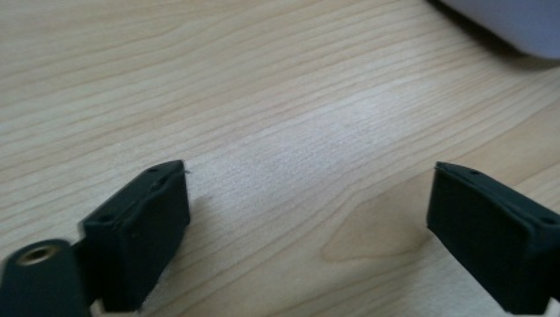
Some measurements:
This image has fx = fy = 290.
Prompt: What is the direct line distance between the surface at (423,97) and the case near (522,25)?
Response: It's about 2.1 in.

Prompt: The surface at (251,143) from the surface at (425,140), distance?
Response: That's roughly 2.9 in.

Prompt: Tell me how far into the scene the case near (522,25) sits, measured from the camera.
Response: Its depth is about 5.1 in.

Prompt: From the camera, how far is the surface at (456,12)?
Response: Roughly 6.3 in.

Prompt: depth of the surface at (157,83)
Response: Maybe 5.0 in.

